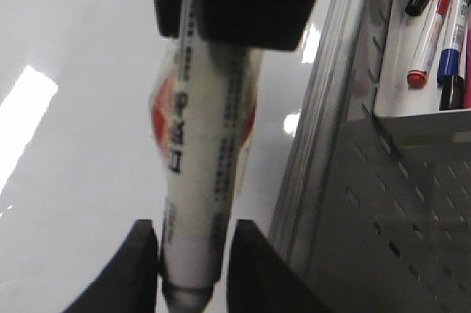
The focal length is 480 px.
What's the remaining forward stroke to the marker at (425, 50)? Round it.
35 cm.

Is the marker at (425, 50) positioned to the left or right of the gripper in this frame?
Right.

